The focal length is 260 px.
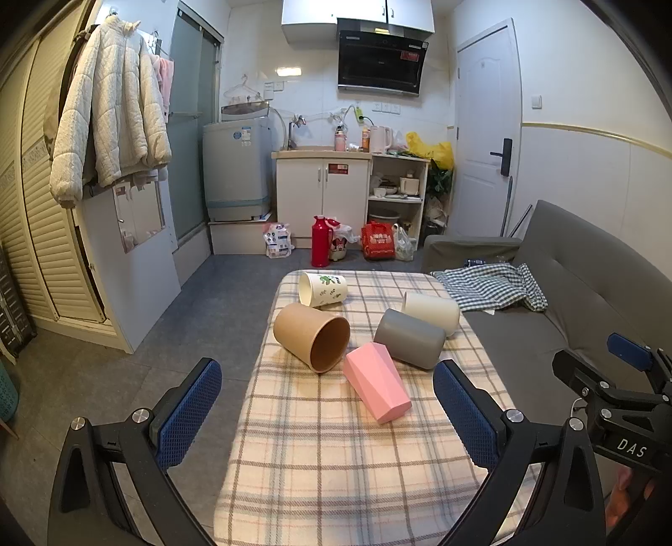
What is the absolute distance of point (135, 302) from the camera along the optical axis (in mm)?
1030

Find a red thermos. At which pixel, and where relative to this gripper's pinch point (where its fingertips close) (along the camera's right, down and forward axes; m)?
(320,242), offset (-0.040, -0.344, 1.620)

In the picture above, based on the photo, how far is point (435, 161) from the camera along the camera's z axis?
1820 mm

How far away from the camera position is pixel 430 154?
1830 mm

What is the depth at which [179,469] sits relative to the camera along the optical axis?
1.899 feet

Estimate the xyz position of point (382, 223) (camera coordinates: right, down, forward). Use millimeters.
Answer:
(447, -503, 1965)

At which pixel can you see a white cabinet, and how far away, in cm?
[321, 192], 189.2 cm

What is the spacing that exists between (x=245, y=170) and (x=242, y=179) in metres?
0.078

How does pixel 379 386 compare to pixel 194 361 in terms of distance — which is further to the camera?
pixel 194 361

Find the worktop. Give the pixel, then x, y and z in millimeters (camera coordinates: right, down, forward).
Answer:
(318, 470), at (-8, 207, 239)

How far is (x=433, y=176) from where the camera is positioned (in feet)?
6.231

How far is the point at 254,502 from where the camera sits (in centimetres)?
19.6

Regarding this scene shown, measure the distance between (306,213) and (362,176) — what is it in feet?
1.724

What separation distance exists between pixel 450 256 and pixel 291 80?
2009mm

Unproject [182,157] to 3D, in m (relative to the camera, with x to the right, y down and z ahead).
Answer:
(-0.988, -0.893, 1.415)

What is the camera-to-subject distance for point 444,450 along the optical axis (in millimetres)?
252

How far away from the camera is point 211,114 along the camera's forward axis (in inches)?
66.75

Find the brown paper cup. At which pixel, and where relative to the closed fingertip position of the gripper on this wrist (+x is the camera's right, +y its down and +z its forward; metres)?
(311,336), offset (-0.019, 0.029, 0.203)

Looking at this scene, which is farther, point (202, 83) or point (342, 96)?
point (342, 96)

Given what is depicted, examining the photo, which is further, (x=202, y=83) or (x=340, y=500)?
(x=202, y=83)

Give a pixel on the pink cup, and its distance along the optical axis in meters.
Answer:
[376, 382], 0.295 meters

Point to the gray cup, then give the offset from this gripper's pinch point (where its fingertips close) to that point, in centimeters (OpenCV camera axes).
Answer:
[409, 338], offset (12.2, 4.1, 23.0)

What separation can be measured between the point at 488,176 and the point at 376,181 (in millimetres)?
932
